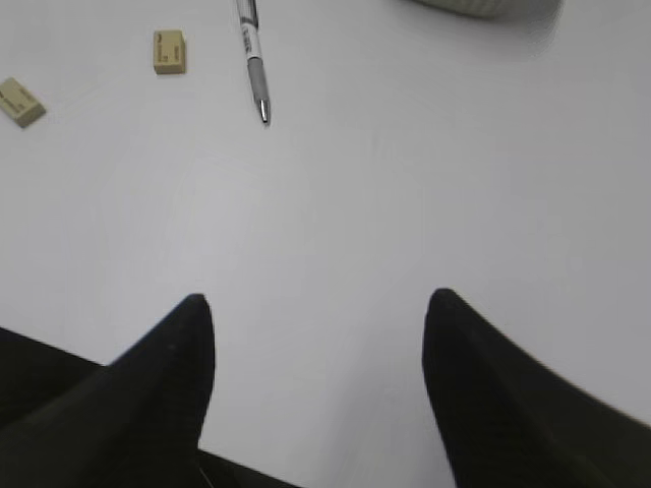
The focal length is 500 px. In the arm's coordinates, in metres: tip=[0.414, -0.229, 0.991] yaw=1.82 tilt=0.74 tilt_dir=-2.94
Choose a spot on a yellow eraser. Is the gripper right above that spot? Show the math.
Yellow eraser: pixel (18, 102)
Where the gripper would land: (304, 365)
Gap right in the image ≈ -0.199 m
Gap up in the image ≈ 0.181 m
Image right, in the arm's axes = (cos(yaw), sin(yaw)) = (cos(1.82), sin(1.82)) = (-0.247, 0.969)
Image up, in the arm's axes = (-sin(yaw), cos(yaw)) = (-0.969, -0.247)
Move = gap right * image right + gap up * image up = -0.199 * (-0.247, 0.969) + 0.181 * (-0.969, -0.247) = (-0.126, -0.238) m
Target = tip + move = (0.414, -0.229) + (-0.126, -0.238) = (0.288, -0.467) m
Distance to move = sqrt((-0.126)^2 + (-0.238)^2) = 0.269 m
Lined up (within 0.02 m)? 0.269 >= 0.02, so no
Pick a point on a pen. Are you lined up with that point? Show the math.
Pen: pixel (260, 81)
Where the gripper would land: (304, 365)
Gap right in the image ≈ -0.032 m
Gap up in the image ≈ 0.209 m
Image right, in the arm's axes = (cos(yaw), sin(yaw)) = (cos(1.82), sin(1.82)) = (-0.247, 0.969)
Image up, in the arm's axes = (-sin(yaw), cos(yaw)) = (-0.969, -0.247)
Move = gap right * image right + gap up * image up = -0.032 * (-0.247, 0.969) + 0.209 * (-0.969, -0.247) = (-0.195, -0.083) m
Target = tip + move = (0.414, -0.229) + (-0.195, -0.083) = (0.219, -0.312) m
Distance to move = sqrt((-0.195)^2 + (-0.083)^2) = 0.212 m
Lined up (within 0.02 m)? 0.212 >= 0.02, so no
